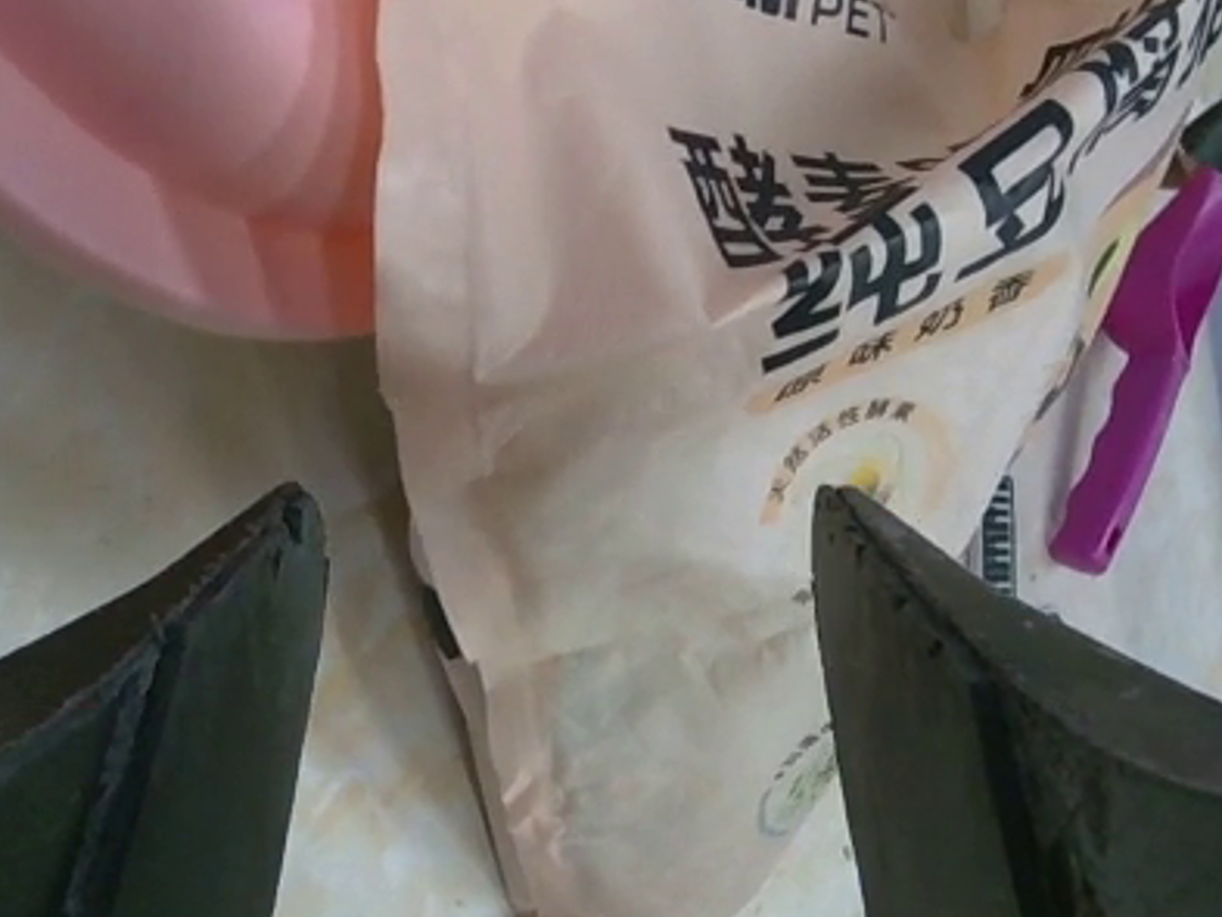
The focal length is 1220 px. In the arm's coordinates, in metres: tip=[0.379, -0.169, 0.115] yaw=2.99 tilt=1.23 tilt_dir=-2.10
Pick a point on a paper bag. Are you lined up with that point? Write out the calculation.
Paper bag: pixel (791, 57)
Spot straight below the gripper: (463, 526)
Gap right in the picture ≈ 0.038 m
Gap up in the picture ≈ 0.070 m
Picture right, in the arm's axes = (cos(yaw), sin(yaw)) = (cos(2.99), sin(2.99)) = (-0.989, 0.151)
Picture up, in the arm's axes = (-sin(yaw), cos(yaw)) = (-0.151, -0.989)
Move = gap right × picture right + gap up × picture up = 0.038 × (-0.989, 0.151) + 0.070 × (-0.151, -0.989) = (-0.048, -0.063) m
New position = tip + move = (0.379, -0.169) + (-0.048, -0.063) = (0.331, -0.232) m
Length of the move = √((-0.048)² + (-0.063)²) = 0.079 m
Lined up (within 0.02 m)? 0.079 ≥ 0.02, so no
